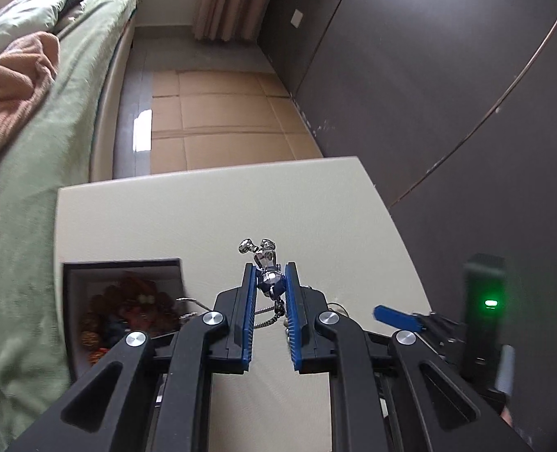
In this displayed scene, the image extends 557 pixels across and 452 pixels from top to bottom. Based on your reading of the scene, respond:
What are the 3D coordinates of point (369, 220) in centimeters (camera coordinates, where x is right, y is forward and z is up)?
(12.9, 34.4, 0.7)

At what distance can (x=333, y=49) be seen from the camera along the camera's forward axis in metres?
0.836

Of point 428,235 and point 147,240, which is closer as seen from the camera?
point 147,240

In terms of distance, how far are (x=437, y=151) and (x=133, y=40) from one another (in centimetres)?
170.6

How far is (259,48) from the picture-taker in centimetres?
138.3

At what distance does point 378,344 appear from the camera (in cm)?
7.5

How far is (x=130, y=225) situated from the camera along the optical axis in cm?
23.7

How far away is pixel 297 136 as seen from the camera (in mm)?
1052

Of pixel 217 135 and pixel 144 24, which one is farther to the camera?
pixel 144 24

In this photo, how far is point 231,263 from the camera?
259 mm

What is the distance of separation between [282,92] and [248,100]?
0.228 m

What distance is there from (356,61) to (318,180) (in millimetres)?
710

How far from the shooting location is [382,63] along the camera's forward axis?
2.159ft

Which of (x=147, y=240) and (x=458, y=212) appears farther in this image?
(x=458, y=212)

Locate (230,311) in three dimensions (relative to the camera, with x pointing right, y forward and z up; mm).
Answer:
(-18, 90, -32)

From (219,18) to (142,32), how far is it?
0.505 metres

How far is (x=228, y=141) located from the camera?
0.921 m
